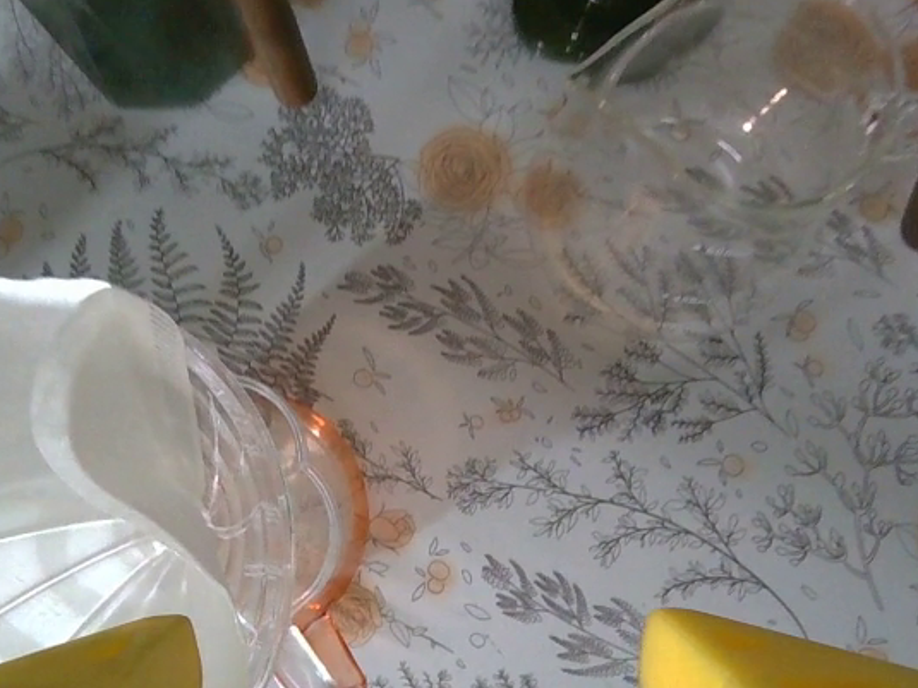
[request] How far sideways must you move the gripper to be aligned with the brown wooden handle near <263, 4>? A rough figure will do. Reply in plain English.
[reply] Best guess: 0.05 metres left.
[request] What's the depth of the brown wooden handle near <263, 4> in this frame? A rough figure will do. Reply in plain English.
[reply] Roughly 0.24 metres from the viewpoint.
[request] If I want the jaws centered on the brown wooden handle near <263, 4> vertically in the wrist view, how far up or down do I go? A rough figure will do. Reply in plain English.
[reply] About 0.10 metres up.
